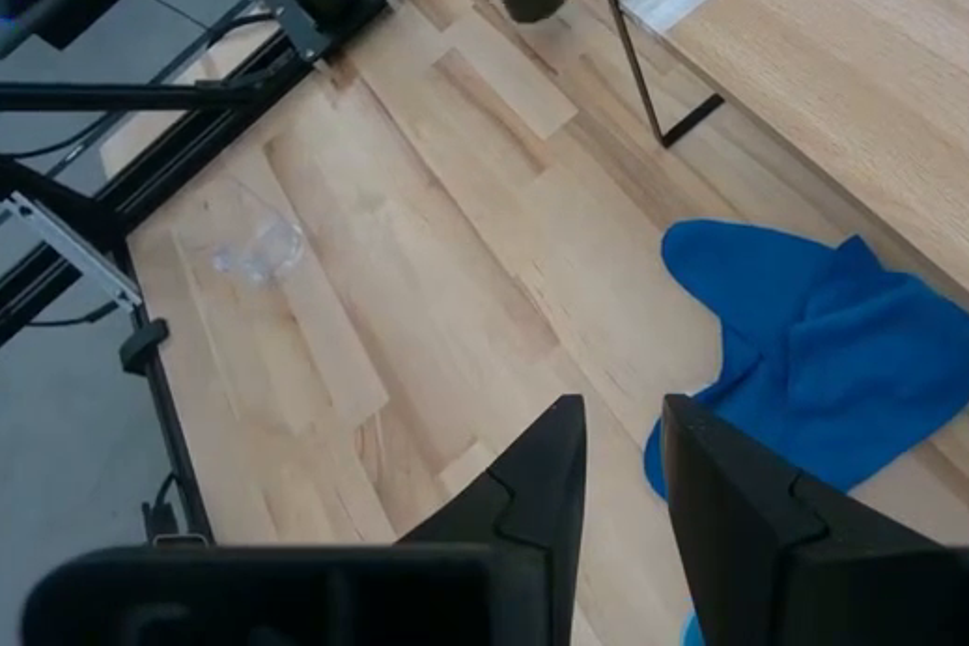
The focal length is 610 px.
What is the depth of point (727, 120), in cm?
47.5
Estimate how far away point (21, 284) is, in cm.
71.8
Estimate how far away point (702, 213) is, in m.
0.453
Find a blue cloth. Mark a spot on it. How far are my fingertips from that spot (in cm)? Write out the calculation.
Where the fingertips would meet: pixel (634, 417), depth ≈ 10.9 cm
Blue cloth: pixel (859, 357), depth ≈ 36.0 cm
Forward = object depth - fingertip depth = 36.0 - 10.9 = 25.1 cm
Right of the fingertips ≈ 15.9 cm
Down from the fingertips ≈ 0.7 cm
Straight-line distance = √(forward² + right² + down²) = √(25.1² + 15.9² + 0.7²) = 29.7 cm
